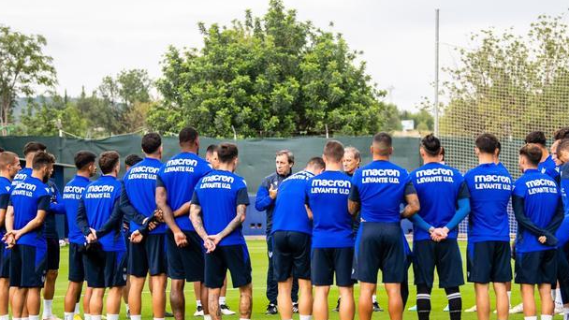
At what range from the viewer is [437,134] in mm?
32091

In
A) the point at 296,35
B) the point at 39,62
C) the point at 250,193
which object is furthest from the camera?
the point at 39,62

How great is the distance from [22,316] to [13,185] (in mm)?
1543

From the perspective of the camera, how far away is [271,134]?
45.8m

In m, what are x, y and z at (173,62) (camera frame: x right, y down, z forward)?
(-5.21, -4.60, 48.99)

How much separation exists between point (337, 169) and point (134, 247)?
99.4 inches

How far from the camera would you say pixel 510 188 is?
35.4 ft

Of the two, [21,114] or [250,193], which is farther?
[21,114]

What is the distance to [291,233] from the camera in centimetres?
1087

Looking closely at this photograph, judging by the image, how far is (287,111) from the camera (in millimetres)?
46241

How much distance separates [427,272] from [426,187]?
86cm

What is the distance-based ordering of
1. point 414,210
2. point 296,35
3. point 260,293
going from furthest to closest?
point 296,35 → point 260,293 → point 414,210

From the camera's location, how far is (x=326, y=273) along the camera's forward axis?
1056cm

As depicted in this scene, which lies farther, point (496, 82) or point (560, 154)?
point (496, 82)

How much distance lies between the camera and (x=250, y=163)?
3236 centimetres

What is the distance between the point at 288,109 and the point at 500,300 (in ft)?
117

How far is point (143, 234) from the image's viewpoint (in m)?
11.3

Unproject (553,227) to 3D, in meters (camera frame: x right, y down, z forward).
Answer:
(2.84, 0.72, 10.94)

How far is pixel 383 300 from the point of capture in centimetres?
1582

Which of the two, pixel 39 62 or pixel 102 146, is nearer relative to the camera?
pixel 102 146

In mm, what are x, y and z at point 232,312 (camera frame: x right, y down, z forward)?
(-717, 2114, 14406)

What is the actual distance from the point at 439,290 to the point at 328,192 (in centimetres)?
762

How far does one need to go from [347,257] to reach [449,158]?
2329 centimetres
